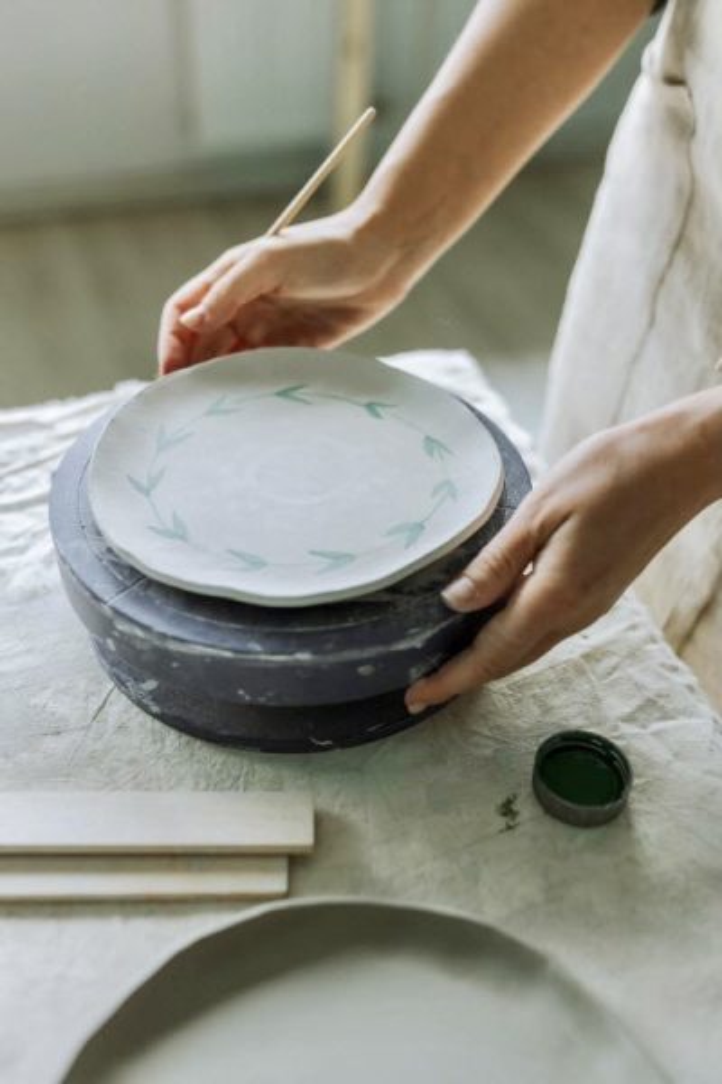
(1) To pick up the jar lid at x=582, y=777, how wide is it across?
Solution: 4.7 centimeters
(2) Whats the length of the white ceramic plate at x=289, y=476
Solution: 19.2 centimeters
